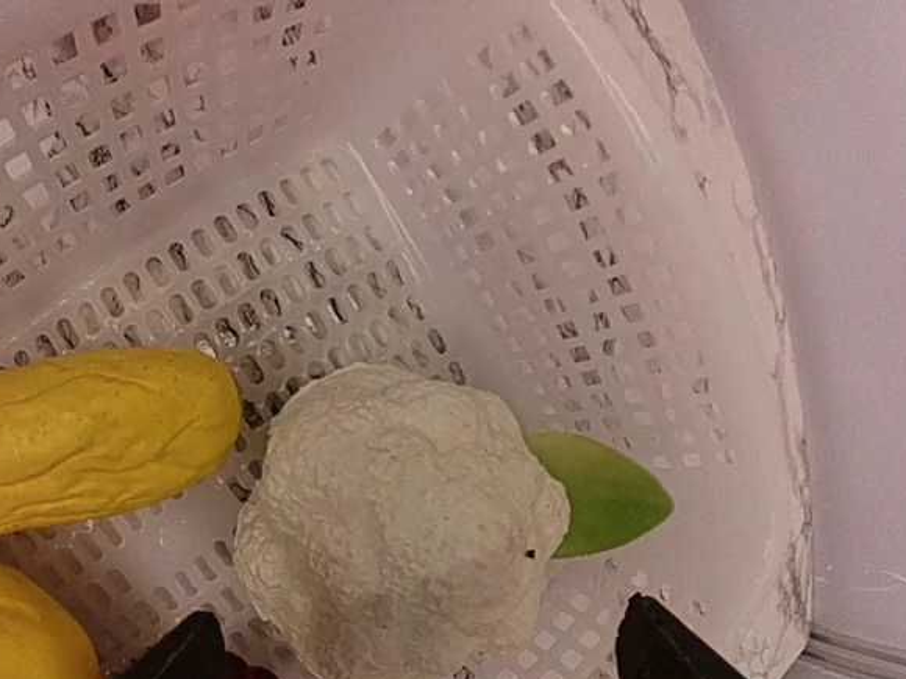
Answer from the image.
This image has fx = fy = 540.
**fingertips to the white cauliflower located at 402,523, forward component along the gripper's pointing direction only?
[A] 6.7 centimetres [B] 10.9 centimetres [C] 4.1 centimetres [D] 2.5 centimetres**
C

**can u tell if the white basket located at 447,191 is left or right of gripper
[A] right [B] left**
A

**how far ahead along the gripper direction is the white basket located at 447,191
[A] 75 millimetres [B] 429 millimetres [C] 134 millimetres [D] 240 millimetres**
C

